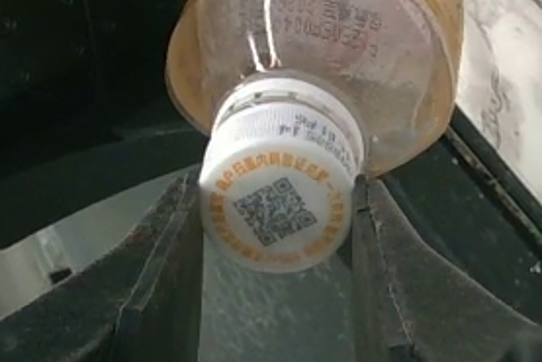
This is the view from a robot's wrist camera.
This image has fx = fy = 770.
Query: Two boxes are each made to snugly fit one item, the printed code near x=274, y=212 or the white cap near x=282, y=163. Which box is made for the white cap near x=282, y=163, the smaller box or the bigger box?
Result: The bigger box.
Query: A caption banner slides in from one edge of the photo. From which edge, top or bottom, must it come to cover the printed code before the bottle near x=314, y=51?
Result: Bottom.
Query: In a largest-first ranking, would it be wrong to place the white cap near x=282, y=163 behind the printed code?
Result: Yes.
